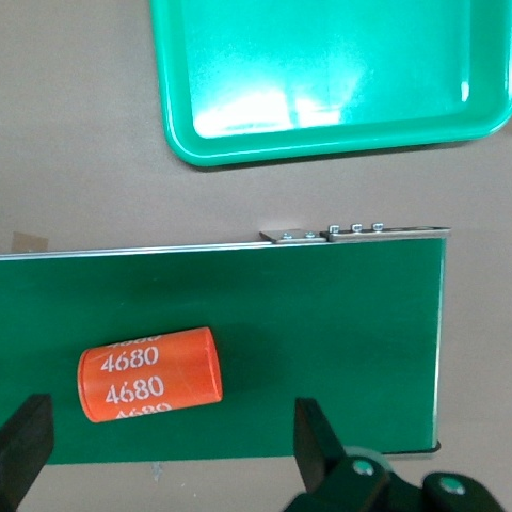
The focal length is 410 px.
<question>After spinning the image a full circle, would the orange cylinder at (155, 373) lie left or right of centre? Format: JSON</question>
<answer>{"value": "left"}</answer>
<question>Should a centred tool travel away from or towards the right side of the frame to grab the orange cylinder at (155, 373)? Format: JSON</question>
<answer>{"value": "away from"}</answer>
